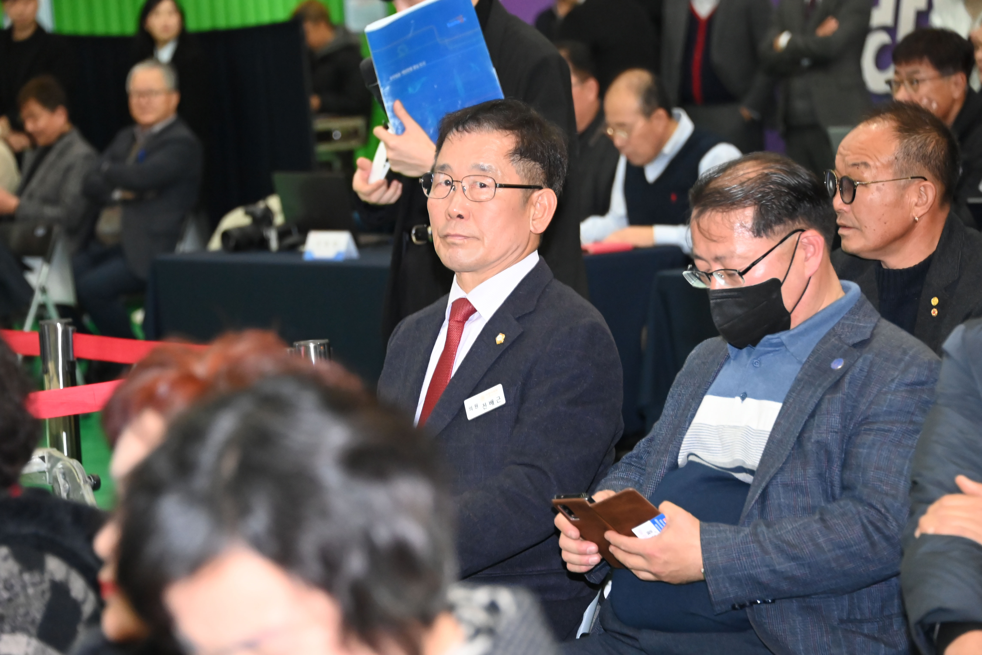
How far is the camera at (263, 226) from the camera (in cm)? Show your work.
Edge pixels: (221, 237), (304, 237)
True size ≈ 25.2 cm
Size in pixels = 304 - 221 = 83 px
Focal length ≈ 3670 px
Distance from the camera = focal length · true size / size in pixels = 3670 · 25.2 / 83 = 1114.3 cm
